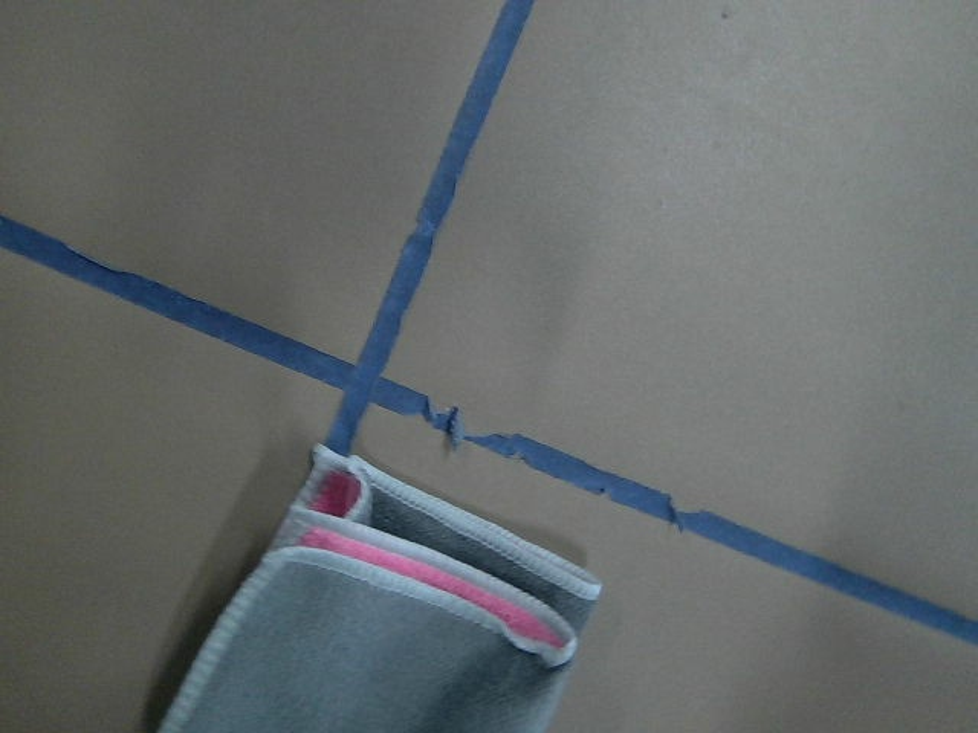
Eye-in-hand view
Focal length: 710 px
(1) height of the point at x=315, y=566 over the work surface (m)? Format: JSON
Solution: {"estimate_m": 0.019}
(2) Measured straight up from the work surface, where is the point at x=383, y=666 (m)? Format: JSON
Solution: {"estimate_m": 0.016}
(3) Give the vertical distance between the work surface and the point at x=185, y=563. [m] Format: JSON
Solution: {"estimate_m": 0.000}
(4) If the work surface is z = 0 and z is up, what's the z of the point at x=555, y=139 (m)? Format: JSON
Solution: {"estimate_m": 0.000}
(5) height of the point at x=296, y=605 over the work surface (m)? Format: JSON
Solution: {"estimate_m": 0.017}
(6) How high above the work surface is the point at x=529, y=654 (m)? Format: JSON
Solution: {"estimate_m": 0.017}
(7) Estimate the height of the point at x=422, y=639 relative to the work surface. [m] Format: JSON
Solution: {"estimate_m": 0.018}
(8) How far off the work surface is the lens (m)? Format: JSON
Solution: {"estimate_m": 0.267}
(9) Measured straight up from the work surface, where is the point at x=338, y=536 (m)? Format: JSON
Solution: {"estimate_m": 0.016}
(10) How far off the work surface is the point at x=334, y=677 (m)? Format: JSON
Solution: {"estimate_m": 0.015}
